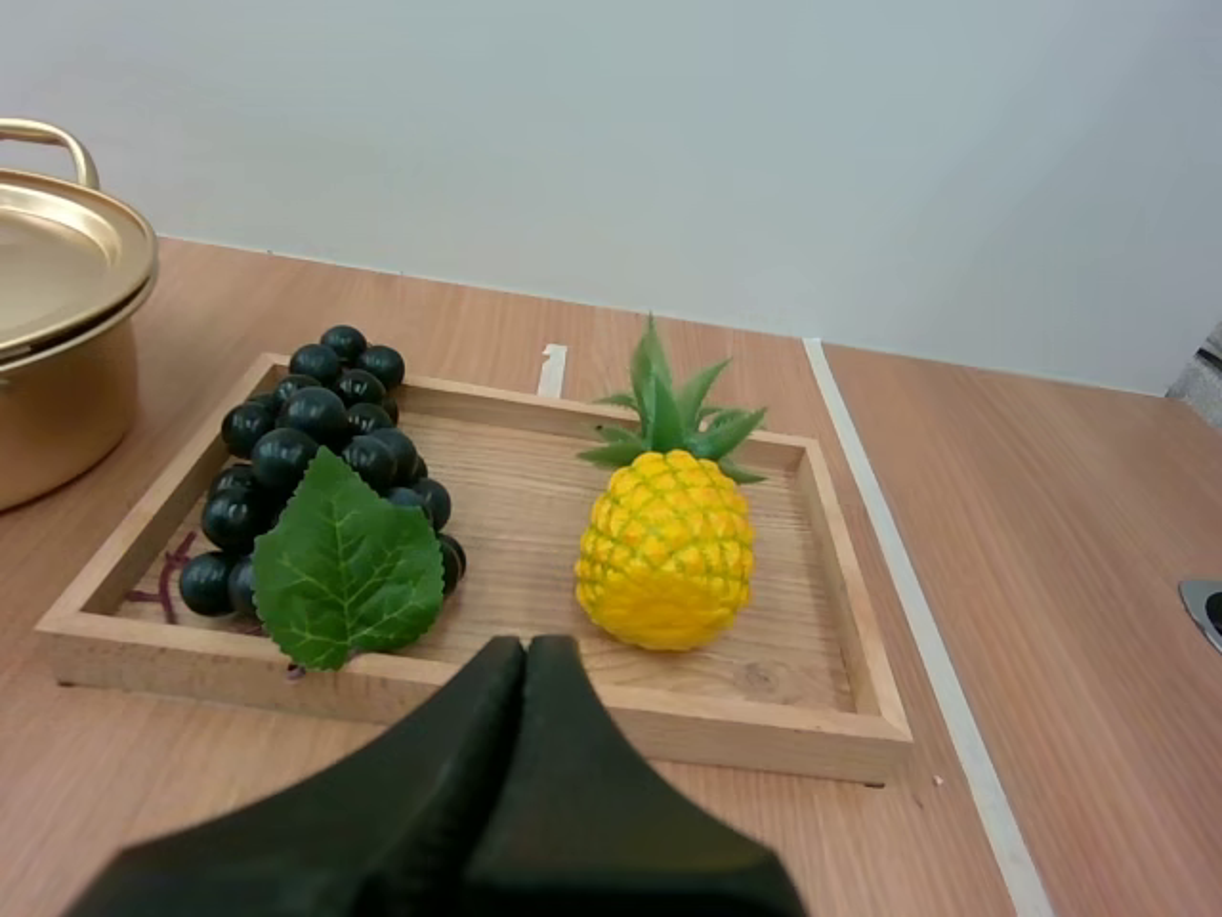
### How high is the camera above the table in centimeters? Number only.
21.5

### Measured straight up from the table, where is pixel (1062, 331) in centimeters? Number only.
3.4

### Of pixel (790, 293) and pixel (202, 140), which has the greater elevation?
pixel (202, 140)

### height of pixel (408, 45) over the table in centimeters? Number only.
13.1

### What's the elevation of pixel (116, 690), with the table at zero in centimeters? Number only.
0.0

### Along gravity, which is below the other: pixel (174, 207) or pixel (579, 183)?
pixel (174, 207)

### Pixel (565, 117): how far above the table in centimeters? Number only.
10.9

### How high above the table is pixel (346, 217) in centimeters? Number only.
3.0

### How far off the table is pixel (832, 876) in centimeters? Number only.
0.0

